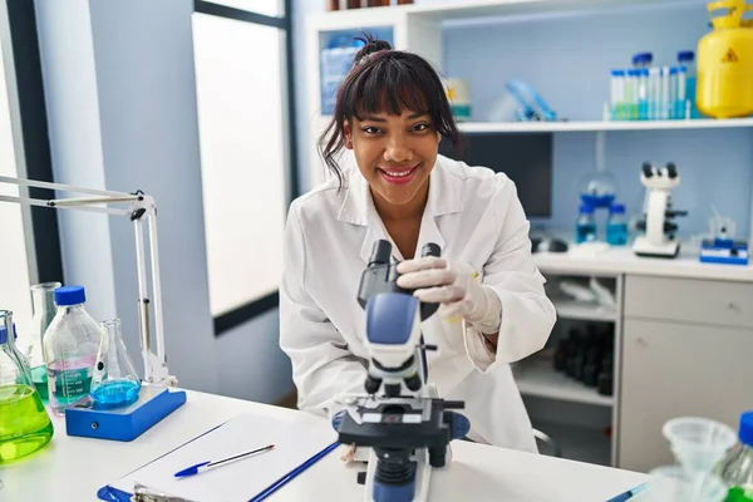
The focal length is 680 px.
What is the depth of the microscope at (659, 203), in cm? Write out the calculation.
Edge pixels: (669, 161), (661, 257)
Real size ~ 34.6 cm
Size in the image = sqrt((669 - 661)**2 + (257 - 161)**2) = 96 px
Distance = focal length * real size / size in the image = 680 * 34.6 / 96 = 245.1 cm
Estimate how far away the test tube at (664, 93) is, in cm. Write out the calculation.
Edge pixels: (665, 66), (664, 119)
Real size ~ 19.8 cm
Size in the image = sqrt((665 - 664)**2 + (119 - 66)**2) = 53 px
Distance = focal length * real size / size in the image = 680 * 19.8 / 53 = 254.0 cm
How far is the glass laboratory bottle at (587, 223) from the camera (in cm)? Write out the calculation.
Edge pixels: (583, 202), (583, 242)
Real size ~ 16.1 cm
Size in the image = 242 - 202 = 40 px
Distance = focal length * real size / size in the image = 680 * 16.1 / 40 = 273.7 cm
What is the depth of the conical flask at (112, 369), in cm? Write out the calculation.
Edge pixels: (118, 318), (104, 409)
Real size ~ 17.2 cm
Size in the image = sqrt((118 - 104)**2 + (409 - 318)**2) = 92 px
Distance = focal length * real size / size in the image = 680 * 17.2 / 92 = 127.1 cm
